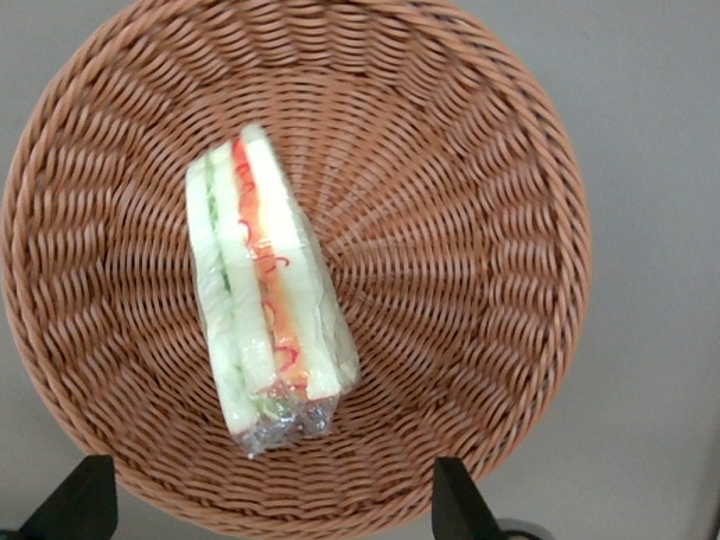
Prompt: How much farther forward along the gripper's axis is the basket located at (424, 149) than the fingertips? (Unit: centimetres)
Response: 15.1 centimetres.

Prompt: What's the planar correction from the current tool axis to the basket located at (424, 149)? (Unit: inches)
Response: It's 2.8 inches to the right and 4.2 inches up in the gripper's frame.

